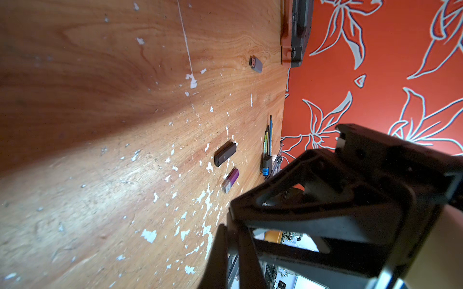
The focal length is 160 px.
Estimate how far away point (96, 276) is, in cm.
11.0
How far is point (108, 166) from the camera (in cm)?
10.5
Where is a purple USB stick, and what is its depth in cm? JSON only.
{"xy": [229, 182], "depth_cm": 27.2}
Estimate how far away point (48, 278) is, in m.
0.088
